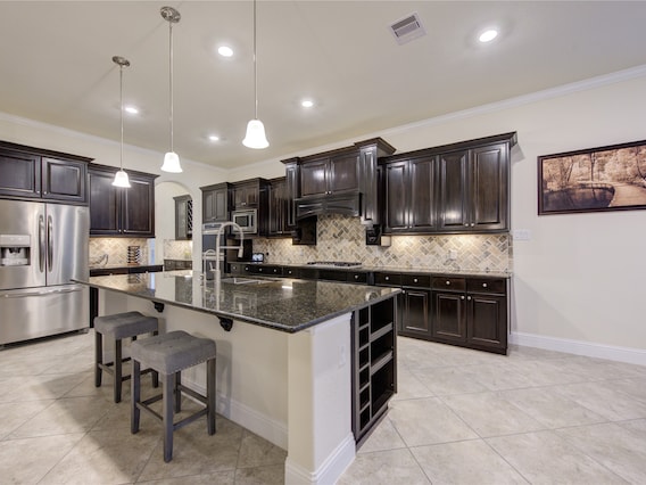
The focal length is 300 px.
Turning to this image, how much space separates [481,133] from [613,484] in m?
3.56

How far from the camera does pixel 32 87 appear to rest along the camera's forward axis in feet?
10.6

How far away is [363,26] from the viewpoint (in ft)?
7.94

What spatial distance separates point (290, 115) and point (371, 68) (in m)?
1.41

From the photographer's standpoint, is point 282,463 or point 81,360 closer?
point 282,463

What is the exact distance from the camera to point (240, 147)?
17.8 ft

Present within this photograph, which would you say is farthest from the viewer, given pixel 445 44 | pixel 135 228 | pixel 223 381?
pixel 135 228

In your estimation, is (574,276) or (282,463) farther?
(574,276)

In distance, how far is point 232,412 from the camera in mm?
2055

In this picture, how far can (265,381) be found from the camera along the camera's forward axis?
187 centimetres

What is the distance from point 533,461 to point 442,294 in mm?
1958

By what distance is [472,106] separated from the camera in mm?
3835

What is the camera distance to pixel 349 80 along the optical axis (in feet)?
10.5

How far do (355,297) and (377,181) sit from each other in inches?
105

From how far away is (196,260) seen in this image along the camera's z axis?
6461 mm

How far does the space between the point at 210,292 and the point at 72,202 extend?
352 cm

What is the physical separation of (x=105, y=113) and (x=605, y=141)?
5923 millimetres

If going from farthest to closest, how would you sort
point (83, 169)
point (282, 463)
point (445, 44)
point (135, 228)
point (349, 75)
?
point (135, 228) → point (83, 169) → point (349, 75) → point (445, 44) → point (282, 463)

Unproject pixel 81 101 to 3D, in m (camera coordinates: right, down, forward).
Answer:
(-2.94, -1.71, 3.58)

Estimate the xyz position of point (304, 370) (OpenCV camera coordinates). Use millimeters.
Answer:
(-91, 615, 1429)

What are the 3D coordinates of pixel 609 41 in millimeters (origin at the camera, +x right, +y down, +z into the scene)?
(2485, -1745, 2630)

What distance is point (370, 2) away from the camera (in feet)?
7.18

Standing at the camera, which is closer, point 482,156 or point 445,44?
point 445,44
